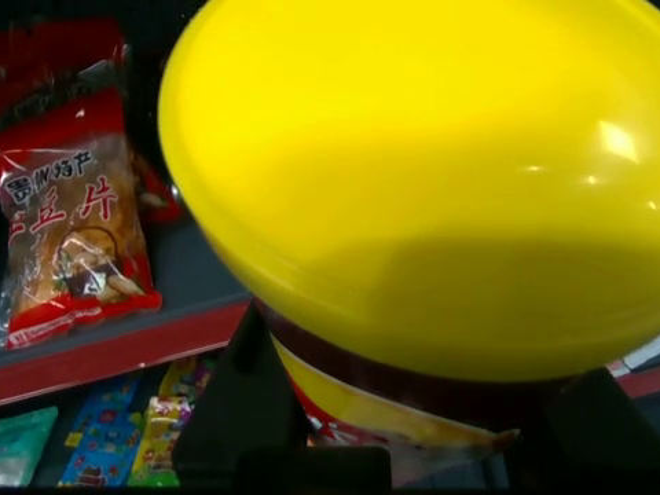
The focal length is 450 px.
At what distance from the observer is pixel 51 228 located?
1.607 ft

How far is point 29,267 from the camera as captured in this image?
0.493 metres

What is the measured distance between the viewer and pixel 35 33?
554 mm

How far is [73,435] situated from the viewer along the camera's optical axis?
2.884ft

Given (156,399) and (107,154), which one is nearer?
(107,154)

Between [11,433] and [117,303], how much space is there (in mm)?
704

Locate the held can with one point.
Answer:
(462, 179)

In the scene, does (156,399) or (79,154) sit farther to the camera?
(156,399)

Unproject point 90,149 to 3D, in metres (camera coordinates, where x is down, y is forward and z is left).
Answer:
(-0.109, 0.517, 0.267)

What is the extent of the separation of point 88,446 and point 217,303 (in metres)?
0.587

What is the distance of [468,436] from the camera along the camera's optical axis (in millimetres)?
66

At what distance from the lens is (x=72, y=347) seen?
471 mm

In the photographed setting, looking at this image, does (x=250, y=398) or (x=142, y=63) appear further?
(x=142, y=63)

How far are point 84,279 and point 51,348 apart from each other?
0.080 m

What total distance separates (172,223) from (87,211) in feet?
0.360

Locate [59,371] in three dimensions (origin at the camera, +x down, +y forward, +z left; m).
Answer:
(0.129, 0.477, 0.278)

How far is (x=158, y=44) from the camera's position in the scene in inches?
22.74

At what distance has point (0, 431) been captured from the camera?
0.944 m
